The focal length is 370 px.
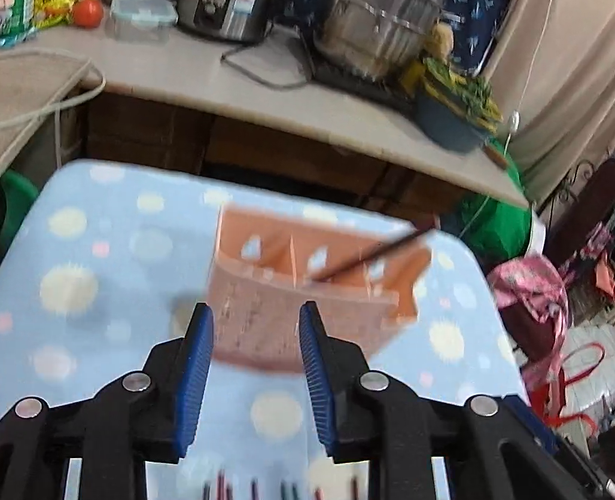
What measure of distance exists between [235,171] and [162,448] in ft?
2.748

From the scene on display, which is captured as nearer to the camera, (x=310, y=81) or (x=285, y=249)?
(x=285, y=249)

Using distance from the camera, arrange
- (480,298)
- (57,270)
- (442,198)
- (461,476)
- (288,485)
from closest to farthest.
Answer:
(461,476), (288,485), (57,270), (480,298), (442,198)

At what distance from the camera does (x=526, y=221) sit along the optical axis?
109.3 centimetres

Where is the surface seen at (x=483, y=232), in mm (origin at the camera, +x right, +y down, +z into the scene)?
(546, -43, 1047)

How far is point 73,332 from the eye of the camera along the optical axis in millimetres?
288

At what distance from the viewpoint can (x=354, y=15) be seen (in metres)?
0.690

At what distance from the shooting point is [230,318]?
28.1 centimetres

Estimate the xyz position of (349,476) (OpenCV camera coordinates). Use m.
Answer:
(0.047, 0.217, 0.302)

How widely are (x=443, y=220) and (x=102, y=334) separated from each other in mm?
1043

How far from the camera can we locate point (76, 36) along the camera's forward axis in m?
0.572

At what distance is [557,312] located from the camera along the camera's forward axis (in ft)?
3.544

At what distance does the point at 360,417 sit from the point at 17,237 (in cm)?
41.6

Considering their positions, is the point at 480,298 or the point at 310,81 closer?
the point at 480,298

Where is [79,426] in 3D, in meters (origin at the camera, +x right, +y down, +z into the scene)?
(-0.048, 0.041, 0.063)

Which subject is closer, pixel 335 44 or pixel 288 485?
pixel 288 485

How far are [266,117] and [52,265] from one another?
0.431 metres

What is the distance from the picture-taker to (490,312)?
0.541 m

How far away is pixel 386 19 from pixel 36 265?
787mm

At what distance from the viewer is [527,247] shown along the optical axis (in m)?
1.093

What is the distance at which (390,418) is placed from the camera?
0.071 m

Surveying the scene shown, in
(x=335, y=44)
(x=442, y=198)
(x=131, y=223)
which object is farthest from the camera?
(x=442, y=198)

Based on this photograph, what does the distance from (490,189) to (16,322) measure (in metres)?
0.937
